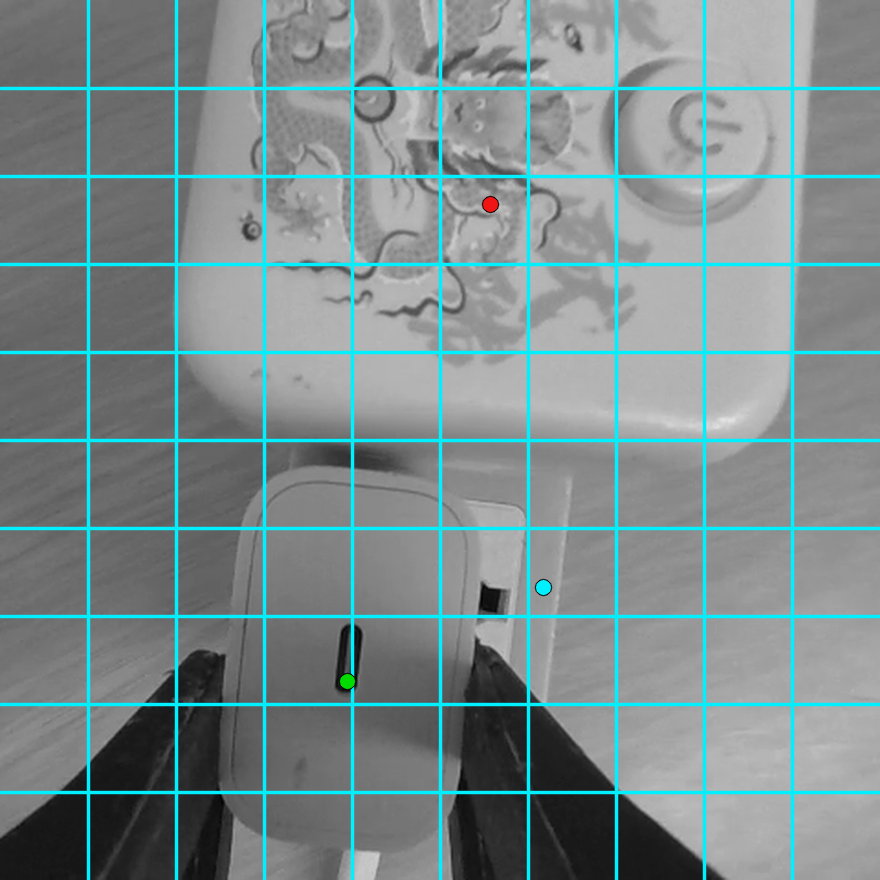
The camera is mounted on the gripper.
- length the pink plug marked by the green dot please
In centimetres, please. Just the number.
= 4.1
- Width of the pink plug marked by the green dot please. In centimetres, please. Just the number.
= 2.7
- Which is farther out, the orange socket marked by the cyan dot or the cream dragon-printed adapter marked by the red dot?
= orange socket
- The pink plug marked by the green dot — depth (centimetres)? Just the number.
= 7.8
